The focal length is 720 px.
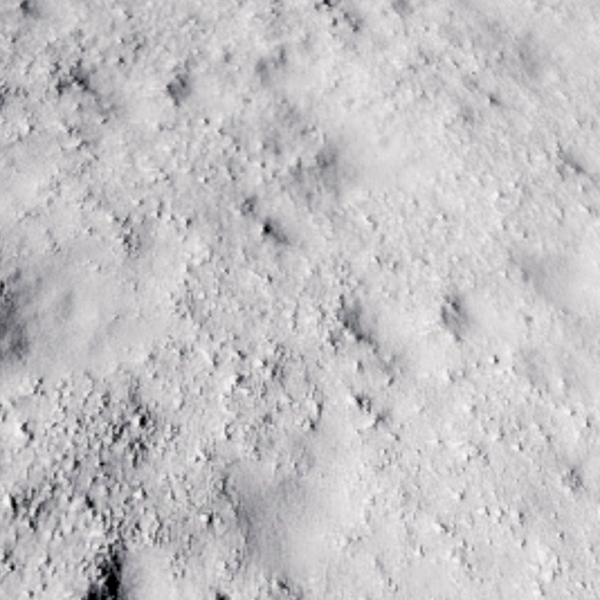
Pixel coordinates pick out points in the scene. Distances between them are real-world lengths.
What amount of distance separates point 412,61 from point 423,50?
0.37 metres

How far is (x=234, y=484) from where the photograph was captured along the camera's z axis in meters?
5.59

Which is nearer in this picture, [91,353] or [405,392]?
[91,353]

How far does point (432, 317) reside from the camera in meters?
7.09

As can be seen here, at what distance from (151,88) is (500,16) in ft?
19.1

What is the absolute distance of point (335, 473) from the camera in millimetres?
5854

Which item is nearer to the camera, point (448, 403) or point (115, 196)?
point (448, 403)

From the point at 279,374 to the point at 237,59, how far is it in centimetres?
465

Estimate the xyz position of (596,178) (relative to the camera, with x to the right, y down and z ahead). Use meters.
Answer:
(3.73, -1.49, 8.96)

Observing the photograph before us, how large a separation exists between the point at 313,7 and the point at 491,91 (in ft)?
9.10

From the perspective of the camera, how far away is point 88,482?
5.34 metres

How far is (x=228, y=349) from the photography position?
252 inches

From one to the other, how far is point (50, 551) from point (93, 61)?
5673 millimetres

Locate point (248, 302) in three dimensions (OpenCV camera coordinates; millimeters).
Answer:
(-473, 46, 6797)

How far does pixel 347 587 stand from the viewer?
5251mm

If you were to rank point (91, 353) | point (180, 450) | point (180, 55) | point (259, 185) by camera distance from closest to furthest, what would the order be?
point (180, 450) < point (91, 353) < point (259, 185) < point (180, 55)

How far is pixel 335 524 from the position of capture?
18.2ft

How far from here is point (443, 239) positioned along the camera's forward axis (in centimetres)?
784

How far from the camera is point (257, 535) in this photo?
17.6 ft

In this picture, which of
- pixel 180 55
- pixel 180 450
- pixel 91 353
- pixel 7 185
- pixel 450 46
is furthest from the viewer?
pixel 450 46

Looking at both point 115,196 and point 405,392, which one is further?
point 115,196

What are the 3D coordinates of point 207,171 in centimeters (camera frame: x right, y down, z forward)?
(-96, -133, 780)

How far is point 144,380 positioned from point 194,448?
735 millimetres
